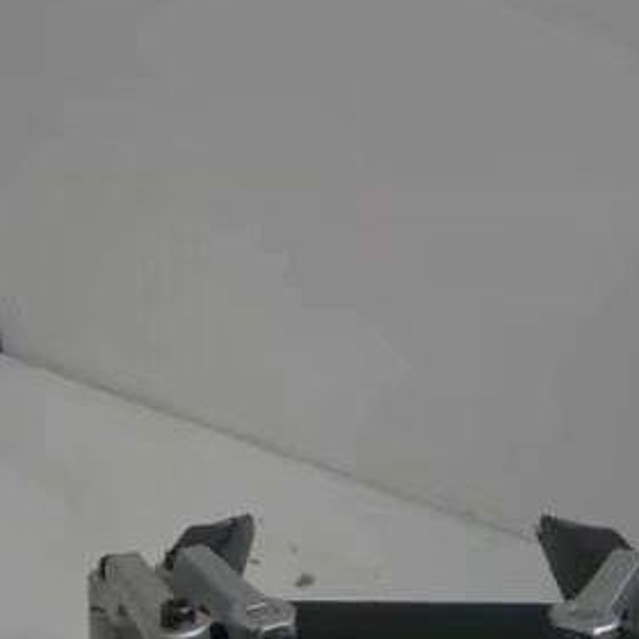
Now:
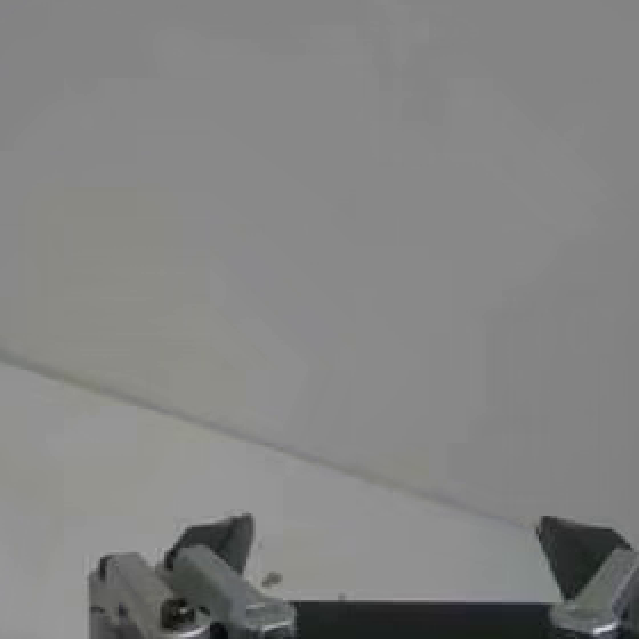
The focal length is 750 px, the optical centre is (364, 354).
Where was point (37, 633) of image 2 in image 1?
[74, 615]
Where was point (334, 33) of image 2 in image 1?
[377, 57]
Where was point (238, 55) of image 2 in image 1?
[284, 77]
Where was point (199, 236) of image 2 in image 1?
[239, 249]
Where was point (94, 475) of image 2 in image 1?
[128, 475]
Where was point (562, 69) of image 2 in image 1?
[597, 95]
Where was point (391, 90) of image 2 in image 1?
[430, 112]
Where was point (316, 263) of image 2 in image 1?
[351, 278]
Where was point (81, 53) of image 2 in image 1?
[133, 73]
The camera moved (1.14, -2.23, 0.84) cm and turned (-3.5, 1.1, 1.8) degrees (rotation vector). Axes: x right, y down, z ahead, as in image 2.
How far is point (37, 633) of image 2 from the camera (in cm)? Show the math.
In image 1: (74, 615)
Lens distortion: small
Without the rotation = (74, 615) rotated by (3.5, -1.1, -1.8) degrees = (71, 575)
Disparity in y = 575 - 633 = -58 px
Pixels from centre = 575 - 354 = 221 px
Depth = (focal length × move down - pixels from centre × move ahead) / disparity = (750 × (-2.23) - 221 × 0.84) / (-58) = (-1672.5 - 185.64) / (-58) = -1858.14 / (-58) = 32.0 cm
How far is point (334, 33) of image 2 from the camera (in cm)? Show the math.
In image 1: (377, 57)
Lens distortion: small
Without the rotation = (377, 57) rotated by (3.5, -1.1, -1.8) degrees = (352, 3)
Disparity in y = 3 - 33 = -30 px
Pixels from centre = 3 - 354 = -351 px
Depth = (focal length × move down - pixels from centre × move ahead) / disparity = (750 × (-2.23) - (-351) × 0.84) / (-30) = (-1672.5 - (-294.84)) / (-30) = -1377.66 / (-30) = 45.9 cm
